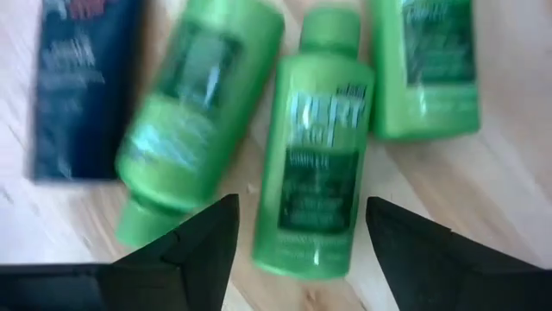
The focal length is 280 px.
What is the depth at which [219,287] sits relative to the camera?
83 mm

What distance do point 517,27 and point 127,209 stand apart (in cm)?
17.4

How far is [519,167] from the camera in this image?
118 mm

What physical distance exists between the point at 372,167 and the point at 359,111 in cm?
3.1

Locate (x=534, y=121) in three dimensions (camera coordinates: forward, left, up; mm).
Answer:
(118, -109, 16)

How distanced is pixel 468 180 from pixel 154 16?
0.488 feet

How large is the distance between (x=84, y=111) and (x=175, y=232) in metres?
0.061

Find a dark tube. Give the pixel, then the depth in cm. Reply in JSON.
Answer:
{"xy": [82, 86], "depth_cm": 9.9}

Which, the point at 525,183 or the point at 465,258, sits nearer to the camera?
the point at 465,258

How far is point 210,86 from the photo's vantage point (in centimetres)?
9.3

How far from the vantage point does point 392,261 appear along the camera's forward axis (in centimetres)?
8.8

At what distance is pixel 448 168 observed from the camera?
0.387 feet

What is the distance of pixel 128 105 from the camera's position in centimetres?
11.2

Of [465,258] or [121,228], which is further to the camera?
[121,228]

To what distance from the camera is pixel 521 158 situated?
0.118 meters

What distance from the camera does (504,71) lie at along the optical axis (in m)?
0.118

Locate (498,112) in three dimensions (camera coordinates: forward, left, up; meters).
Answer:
(0.118, -0.094, 0.019)
